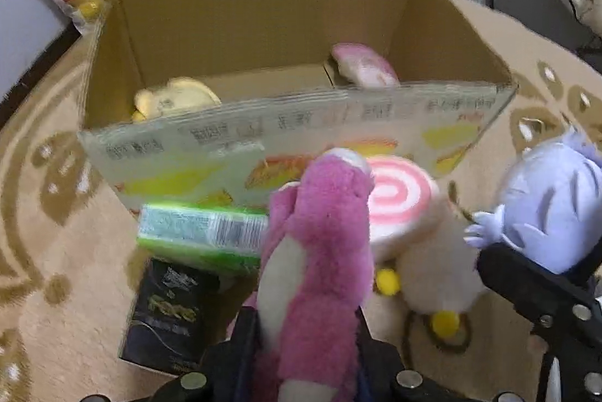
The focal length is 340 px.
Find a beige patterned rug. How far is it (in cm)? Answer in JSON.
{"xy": [19, 330], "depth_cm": 17.7}
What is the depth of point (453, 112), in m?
0.175
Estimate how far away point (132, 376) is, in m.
0.176
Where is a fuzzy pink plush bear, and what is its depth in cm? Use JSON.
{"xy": [315, 277], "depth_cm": 11.0}
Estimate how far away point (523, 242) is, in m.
0.106
